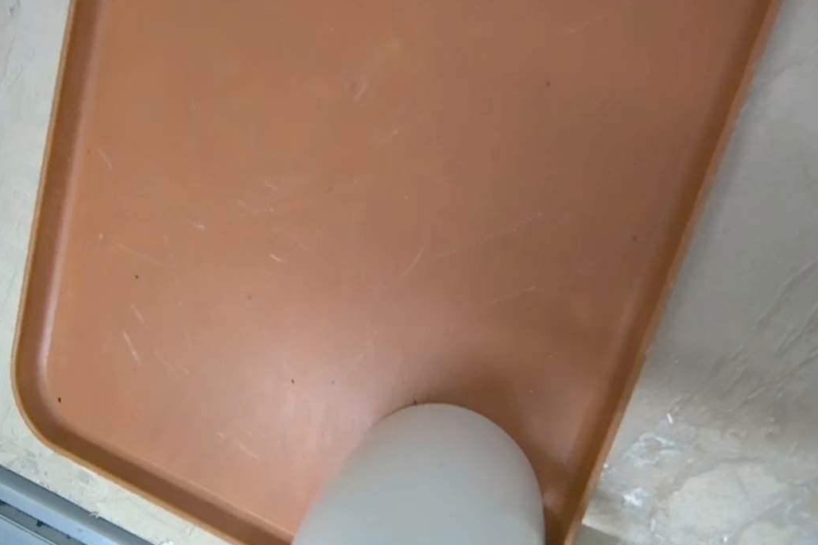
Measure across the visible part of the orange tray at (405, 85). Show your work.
Actual size ≈ 27.3 cm
Edges: (50, 133), (686, 238)
Apparent size = sqrt((686 - 50)^2 + (238 - 133)^2) = 645 px
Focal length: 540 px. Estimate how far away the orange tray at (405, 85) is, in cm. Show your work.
Depth = focal length * actual size / apparent size = 540 * 27.3 / 645 = 22.9 cm
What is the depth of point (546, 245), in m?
0.200
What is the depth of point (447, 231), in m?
0.210
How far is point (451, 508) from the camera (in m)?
0.144
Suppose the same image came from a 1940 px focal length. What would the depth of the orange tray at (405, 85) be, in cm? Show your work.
Depth = focal length * actual size / apparent size = 1940 * 27.3 / 645 = 82.1 cm
